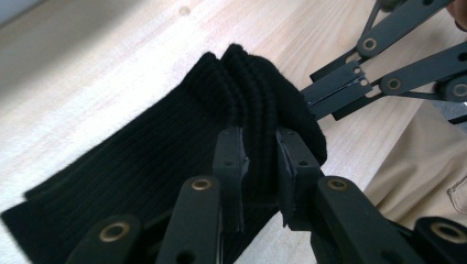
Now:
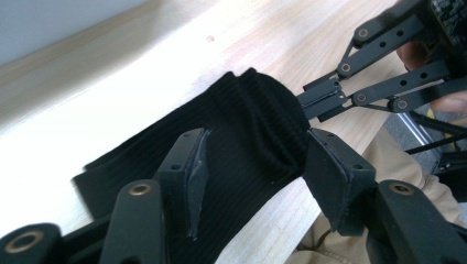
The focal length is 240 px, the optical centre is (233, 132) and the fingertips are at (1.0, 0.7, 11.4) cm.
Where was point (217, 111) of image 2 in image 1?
[197, 107]
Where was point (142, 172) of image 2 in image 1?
[111, 187]
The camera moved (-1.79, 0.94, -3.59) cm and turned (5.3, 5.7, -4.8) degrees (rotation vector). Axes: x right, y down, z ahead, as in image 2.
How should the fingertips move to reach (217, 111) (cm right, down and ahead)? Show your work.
In image 1: (197, 107)
Lens distortion: small
With the camera's turn undone = (197, 107) rotated by (-5.3, -5.7, 4.8) degrees = (174, 125)
Disparity in x = 174 - 217 = -43 px
Pixels from centre = 174 - 233 = -59 px
Depth = (focal length * move right - pixels from centre * move ahead) / disparity = (240 * (-1.79) - (-59) * (-3.59)) / (-43) = (-429.6 - 211.81) / (-43) = -641.41 / (-43) = 14.9 cm
Right of the camera = (x - centre x) * depth / focal length = (217 - 233) * 14.9 / 240 = -1.0 cm
Down from the camera = (y - centre y) * depth / focal length = (111 - 132) * 14.9 / 240 = -1.3 cm
From the fingertips = (right, down, depth) - fingertips = (-1.0, -1.3, 14.9) - (1.0, 0.7, 11.4) = (-2.0, -2.0, 3.5) cm
If I closed now, would that point be between the fingertips? no
